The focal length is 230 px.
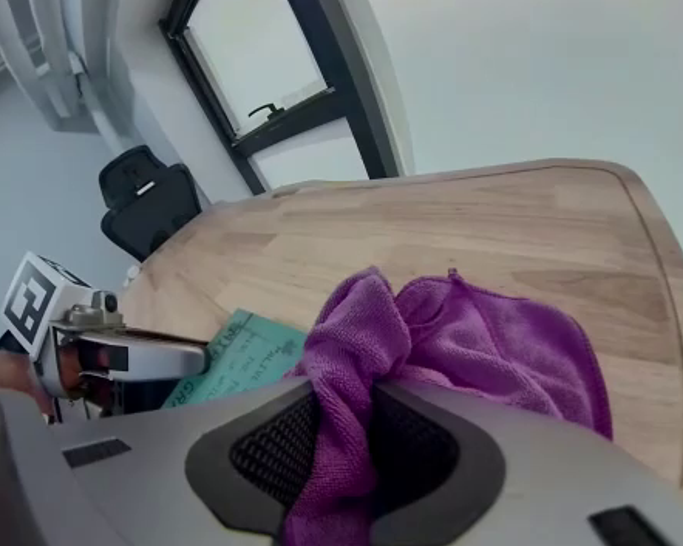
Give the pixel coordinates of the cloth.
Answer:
(479, 331)

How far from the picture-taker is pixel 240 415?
0.066 metres

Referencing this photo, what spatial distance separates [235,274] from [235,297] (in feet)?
0.210

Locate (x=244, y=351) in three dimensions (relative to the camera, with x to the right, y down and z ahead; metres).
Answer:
(-0.075, 0.061, 0.171)

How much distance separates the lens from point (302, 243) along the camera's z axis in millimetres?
334

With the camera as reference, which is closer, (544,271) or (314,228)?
(544,271)

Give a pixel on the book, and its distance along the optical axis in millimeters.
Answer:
(235, 351), 175 millimeters

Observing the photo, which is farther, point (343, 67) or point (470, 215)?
point (343, 67)

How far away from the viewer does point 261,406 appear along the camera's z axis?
0.240ft

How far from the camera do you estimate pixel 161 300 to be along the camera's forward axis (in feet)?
1.378

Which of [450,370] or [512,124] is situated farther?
[512,124]

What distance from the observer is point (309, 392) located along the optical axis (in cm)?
9.0

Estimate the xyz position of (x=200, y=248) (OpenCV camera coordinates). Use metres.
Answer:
(-0.365, -0.061, 0.556)

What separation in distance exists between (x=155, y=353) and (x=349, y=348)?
14.9cm

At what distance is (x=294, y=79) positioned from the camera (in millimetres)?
709

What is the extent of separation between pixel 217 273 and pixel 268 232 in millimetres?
116

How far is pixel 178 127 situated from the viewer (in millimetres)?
936

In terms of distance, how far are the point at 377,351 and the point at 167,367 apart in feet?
0.516

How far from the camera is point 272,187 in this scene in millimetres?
1276
